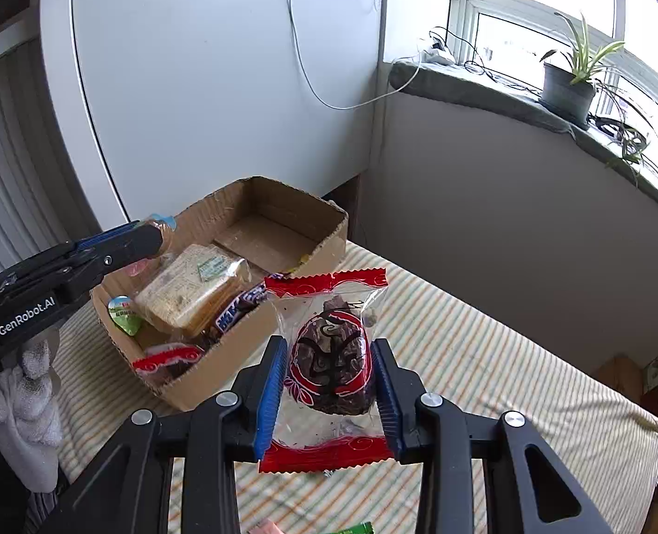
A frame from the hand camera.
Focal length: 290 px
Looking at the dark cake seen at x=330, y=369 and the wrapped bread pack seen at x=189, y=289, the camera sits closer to the dark cake.
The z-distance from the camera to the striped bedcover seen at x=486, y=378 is 0.239 meters.
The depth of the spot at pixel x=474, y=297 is 0.766 meters.
